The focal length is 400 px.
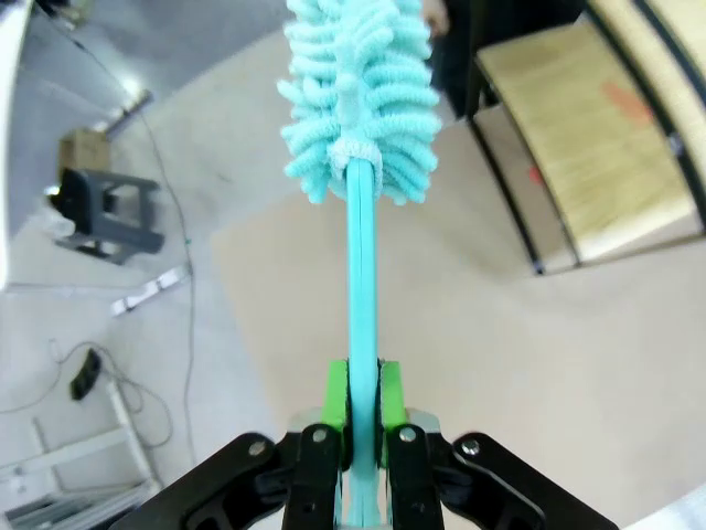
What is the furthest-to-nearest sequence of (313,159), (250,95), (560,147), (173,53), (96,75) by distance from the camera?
(96,75) > (173,53) > (250,95) > (560,147) > (313,159)

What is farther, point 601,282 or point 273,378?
point 273,378

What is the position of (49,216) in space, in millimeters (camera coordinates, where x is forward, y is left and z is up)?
(1080, 1070, 189)

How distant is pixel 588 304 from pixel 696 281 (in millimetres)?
168

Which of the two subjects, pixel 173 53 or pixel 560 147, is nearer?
pixel 560 147

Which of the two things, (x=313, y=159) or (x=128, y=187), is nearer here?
(x=313, y=159)

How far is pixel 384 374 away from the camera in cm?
13.4

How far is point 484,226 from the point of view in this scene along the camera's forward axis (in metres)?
0.447

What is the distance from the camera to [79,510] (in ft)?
4.467

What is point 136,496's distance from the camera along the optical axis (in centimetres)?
135.6

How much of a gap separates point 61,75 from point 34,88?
1.146 feet

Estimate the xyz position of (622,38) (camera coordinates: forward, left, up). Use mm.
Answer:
(114, -104, 92)

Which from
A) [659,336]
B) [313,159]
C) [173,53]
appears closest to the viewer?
[313,159]

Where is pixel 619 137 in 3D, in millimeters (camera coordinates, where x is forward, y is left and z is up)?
(269, -216, 111)

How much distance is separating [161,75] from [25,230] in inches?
51.14

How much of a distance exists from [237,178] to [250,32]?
0.724 meters

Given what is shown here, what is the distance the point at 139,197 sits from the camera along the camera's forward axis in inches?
59.80

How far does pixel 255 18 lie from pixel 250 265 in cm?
161.0

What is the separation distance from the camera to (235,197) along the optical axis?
150.2cm

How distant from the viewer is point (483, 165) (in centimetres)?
45.1

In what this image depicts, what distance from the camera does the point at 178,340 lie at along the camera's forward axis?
1.511 meters

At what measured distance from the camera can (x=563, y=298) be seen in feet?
1.383

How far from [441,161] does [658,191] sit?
258 millimetres
